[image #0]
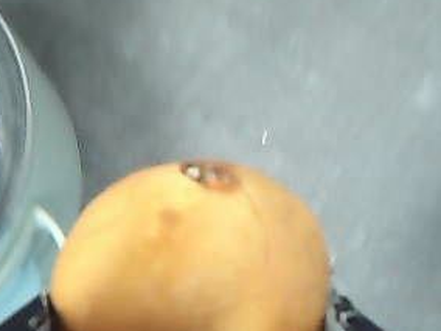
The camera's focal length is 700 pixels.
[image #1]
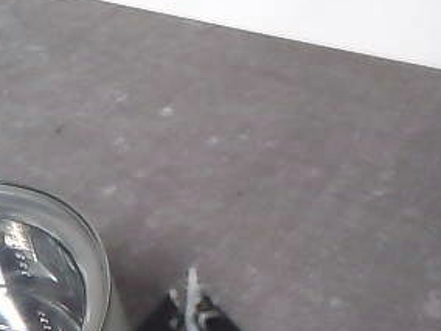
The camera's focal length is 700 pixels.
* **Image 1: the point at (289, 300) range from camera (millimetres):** 560
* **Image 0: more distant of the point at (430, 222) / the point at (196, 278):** point at (430, 222)
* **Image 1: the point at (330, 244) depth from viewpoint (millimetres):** 605
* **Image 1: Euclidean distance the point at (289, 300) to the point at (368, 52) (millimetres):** 398
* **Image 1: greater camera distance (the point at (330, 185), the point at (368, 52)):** point at (368, 52)
